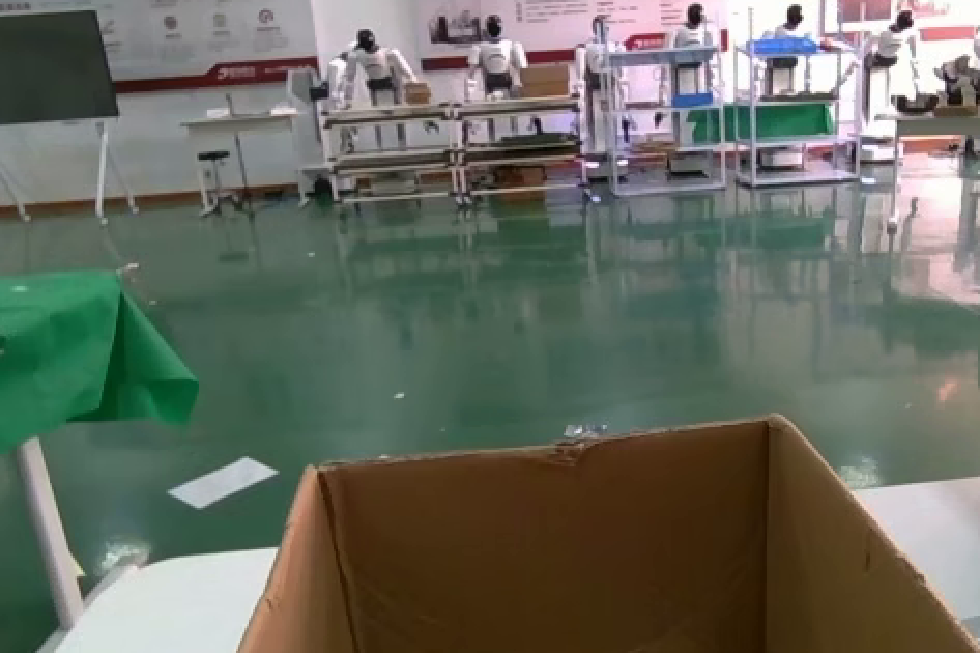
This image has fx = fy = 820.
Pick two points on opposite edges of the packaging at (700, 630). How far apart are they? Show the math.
Real size ≈ 24.6 cm
Endpoints: (244, 636), (961, 628)
Apparent size = √((961 − 244)² + (636 − 628)²) = 717 px
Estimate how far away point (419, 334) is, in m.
3.725
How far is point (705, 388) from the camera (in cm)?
303.8
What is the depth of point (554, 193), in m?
6.736
